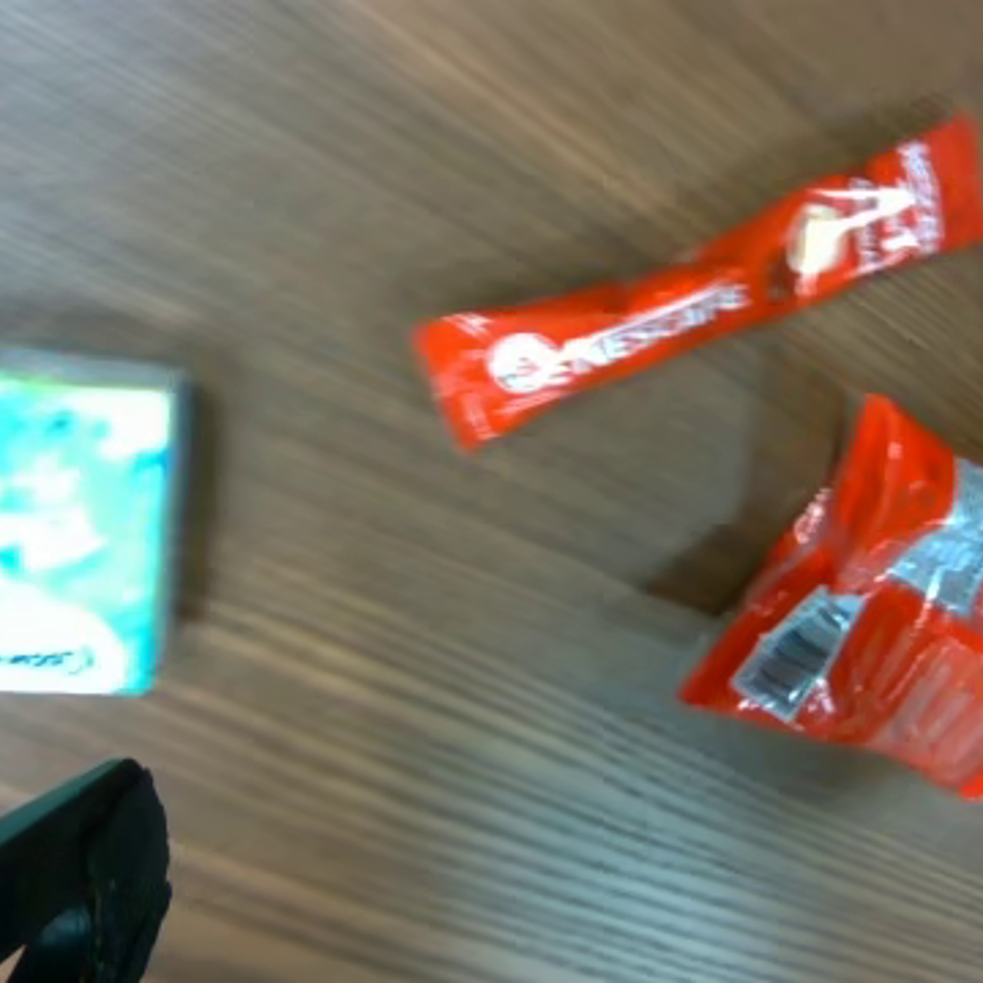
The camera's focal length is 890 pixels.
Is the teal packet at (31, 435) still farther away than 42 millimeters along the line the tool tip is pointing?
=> yes
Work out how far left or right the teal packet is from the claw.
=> left 114 millimeters
